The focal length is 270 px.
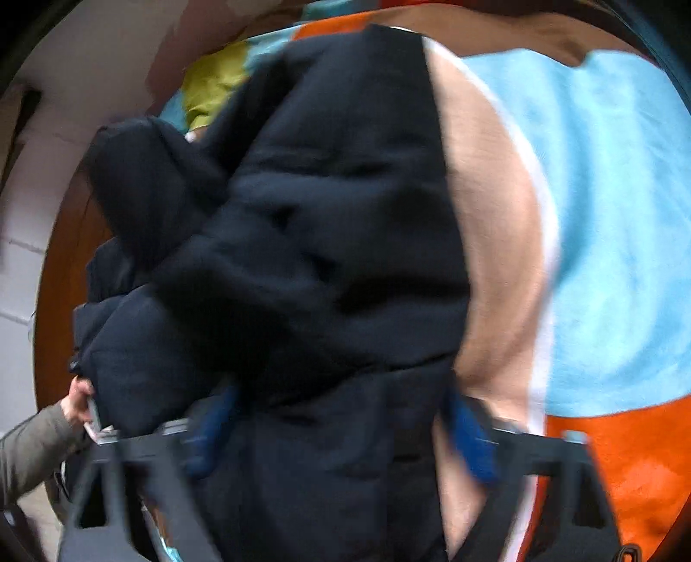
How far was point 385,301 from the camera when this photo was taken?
0.292 ft

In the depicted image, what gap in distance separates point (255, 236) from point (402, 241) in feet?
0.156

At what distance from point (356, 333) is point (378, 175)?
0.052m

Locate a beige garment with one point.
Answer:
(488, 216)

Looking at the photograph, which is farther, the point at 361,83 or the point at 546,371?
the point at 546,371

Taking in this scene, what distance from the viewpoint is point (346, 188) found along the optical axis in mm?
79

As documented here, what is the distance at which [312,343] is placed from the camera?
0.279 ft

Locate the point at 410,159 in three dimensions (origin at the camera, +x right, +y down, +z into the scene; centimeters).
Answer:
(2.4, -4.7, 7.8)

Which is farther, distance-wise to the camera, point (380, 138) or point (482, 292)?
point (482, 292)

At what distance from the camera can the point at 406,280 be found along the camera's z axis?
0.283 feet

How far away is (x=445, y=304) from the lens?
0.300 ft

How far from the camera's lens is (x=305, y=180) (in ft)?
0.271

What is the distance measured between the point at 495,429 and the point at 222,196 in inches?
5.12

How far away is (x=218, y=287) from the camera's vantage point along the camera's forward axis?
8.1 centimetres

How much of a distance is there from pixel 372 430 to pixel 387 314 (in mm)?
39

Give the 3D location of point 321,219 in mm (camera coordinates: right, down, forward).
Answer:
(-5, -25, 80)

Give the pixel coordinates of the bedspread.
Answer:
[605, 216]

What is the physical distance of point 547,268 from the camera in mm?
100
